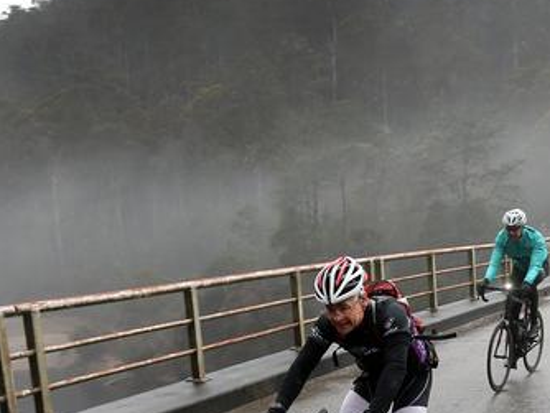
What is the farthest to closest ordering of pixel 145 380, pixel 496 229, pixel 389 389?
pixel 496 229 > pixel 145 380 > pixel 389 389

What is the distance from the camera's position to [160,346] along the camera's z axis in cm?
6296

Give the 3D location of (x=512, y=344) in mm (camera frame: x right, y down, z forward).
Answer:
(2624, 1537, 8661)

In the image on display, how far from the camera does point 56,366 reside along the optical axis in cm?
6108

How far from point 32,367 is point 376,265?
6.48 metres

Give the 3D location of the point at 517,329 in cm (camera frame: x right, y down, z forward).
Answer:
(271, 139, 878)

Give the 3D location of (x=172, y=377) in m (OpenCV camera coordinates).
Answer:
(-6.99, 11.65, 52.06)

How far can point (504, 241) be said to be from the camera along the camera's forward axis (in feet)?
29.9

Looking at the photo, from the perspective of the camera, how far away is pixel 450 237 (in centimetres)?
7501

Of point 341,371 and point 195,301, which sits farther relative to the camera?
point 341,371

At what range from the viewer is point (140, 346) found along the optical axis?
6267 centimetres

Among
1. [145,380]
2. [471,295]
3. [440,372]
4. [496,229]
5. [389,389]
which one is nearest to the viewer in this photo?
[389,389]

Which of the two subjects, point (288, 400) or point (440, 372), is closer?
point (288, 400)

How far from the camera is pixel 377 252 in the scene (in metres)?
77.5

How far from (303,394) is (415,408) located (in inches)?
190

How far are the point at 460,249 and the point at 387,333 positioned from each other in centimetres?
1143

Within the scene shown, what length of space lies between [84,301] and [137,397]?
5.76ft

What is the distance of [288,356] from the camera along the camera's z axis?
9.73m

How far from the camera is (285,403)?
358 cm

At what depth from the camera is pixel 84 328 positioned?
68.8 m

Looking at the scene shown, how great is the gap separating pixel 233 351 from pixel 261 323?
4.39 m

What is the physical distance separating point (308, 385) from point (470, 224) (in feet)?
221

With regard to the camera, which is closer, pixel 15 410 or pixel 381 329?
pixel 381 329
